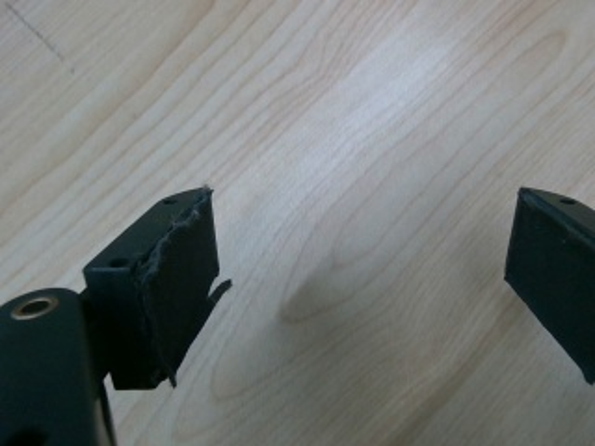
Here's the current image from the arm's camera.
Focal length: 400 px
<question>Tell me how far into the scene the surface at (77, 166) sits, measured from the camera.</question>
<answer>Depth: 0.162 meters.</answer>
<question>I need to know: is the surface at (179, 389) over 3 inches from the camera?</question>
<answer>Yes</answer>
